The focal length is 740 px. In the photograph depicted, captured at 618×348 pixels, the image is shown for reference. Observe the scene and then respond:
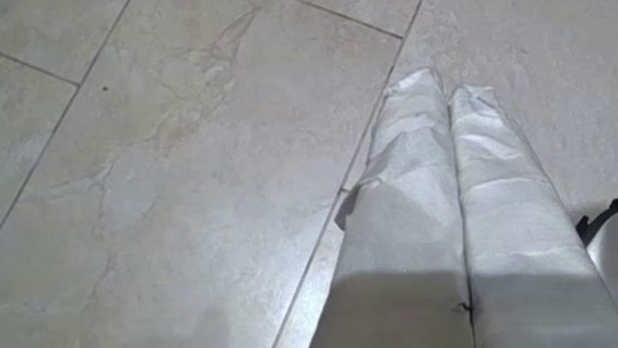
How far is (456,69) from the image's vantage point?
0.893 metres

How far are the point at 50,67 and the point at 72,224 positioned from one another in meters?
0.198

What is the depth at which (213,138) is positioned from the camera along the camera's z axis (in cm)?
89.1

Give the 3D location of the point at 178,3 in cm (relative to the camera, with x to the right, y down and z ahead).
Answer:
(-16.3, -21.4, 94.1)

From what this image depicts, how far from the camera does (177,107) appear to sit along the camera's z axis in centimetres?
90.4

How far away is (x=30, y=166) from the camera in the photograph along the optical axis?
0.894 metres

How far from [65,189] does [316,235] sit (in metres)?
0.294

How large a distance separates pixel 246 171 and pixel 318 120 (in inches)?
4.10

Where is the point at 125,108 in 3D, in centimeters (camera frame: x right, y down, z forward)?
(-21.7, -7.9, 90.7)

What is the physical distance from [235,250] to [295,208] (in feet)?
0.271

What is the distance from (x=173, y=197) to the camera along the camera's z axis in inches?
34.44

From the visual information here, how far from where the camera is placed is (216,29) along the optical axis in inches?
36.56

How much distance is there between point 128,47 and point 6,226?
0.825ft

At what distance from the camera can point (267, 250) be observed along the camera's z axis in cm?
85.1

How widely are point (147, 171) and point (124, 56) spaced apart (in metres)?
0.152

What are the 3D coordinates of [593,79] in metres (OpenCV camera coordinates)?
(0.349, -0.116, 0.879)

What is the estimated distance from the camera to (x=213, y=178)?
878 mm

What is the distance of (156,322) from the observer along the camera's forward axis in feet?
2.752
